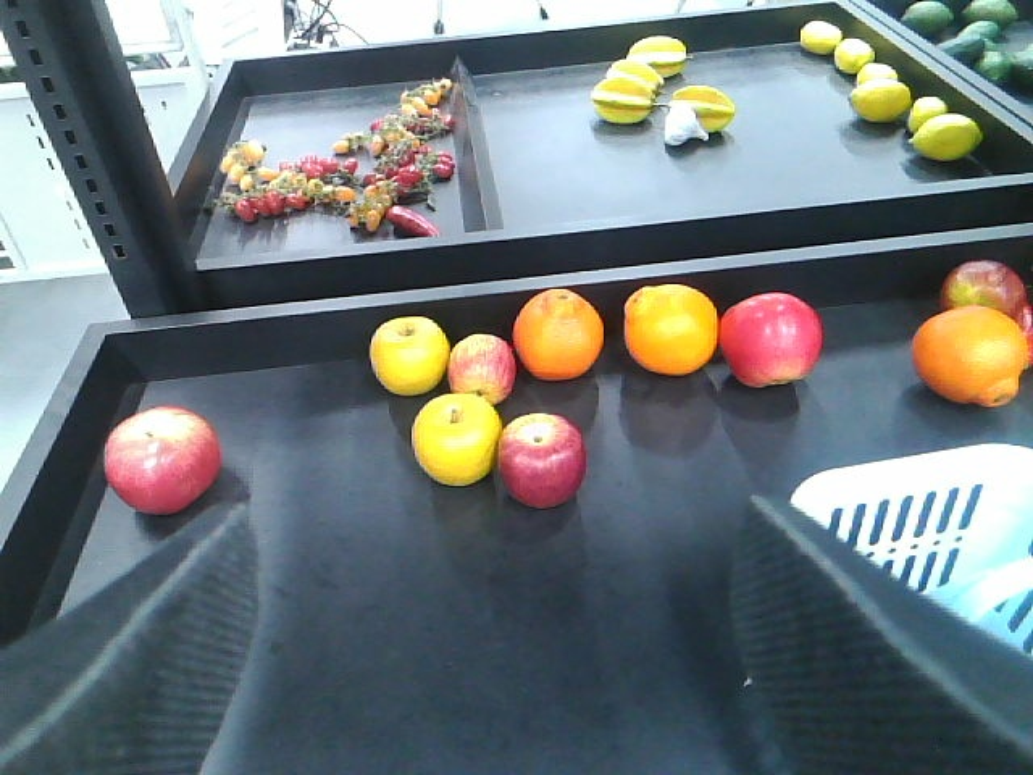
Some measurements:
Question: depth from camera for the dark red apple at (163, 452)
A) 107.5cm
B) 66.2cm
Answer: B) 66.2cm

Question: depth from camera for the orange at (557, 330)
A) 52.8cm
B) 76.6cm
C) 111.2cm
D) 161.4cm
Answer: B) 76.6cm

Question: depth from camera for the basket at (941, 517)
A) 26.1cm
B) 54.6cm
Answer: B) 54.6cm

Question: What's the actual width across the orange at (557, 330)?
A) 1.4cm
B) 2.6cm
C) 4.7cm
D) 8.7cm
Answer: D) 8.7cm

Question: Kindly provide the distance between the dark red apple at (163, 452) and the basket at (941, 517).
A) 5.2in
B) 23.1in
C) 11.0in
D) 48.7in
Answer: B) 23.1in

